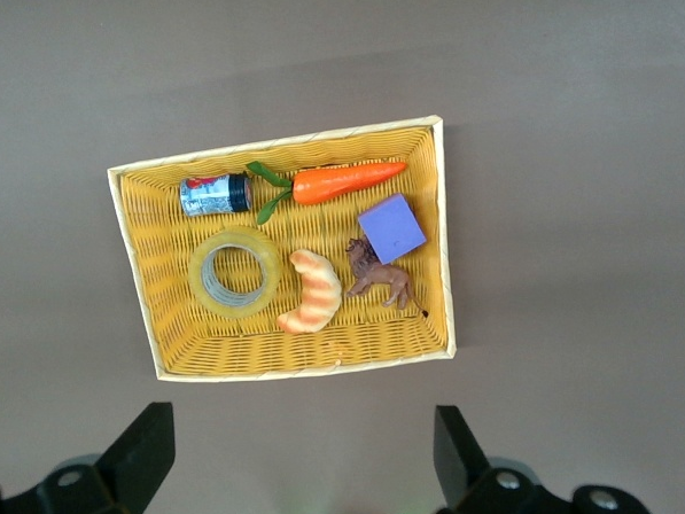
Depth reading at the spot at (156, 349) (centimeters)? Reply in plain English.

It's 57.7 cm away.

The spot at (297, 407): less than 100 cm from camera? (yes/no)

yes

Range to the spot at (514, 243) (centimeters)? Reply in plain English.

58.4 cm or so.

Which of these is closer to the viewer: the spot at (620, 350) or the spot at (627, 18)? Reply in plain English.

It's the spot at (627, 18).

How far into the scene is the spot at (8, 203), counting from the camera (centimeters)? Reply in plain English.

About 59.5 cm from the camera.

Estimate, in the real 3D scene, the distance from the spot at (620, 350) to the spot at (8, 203). Measure in centimeters. Reply in plain English.

Best guess: 86.3 cm.

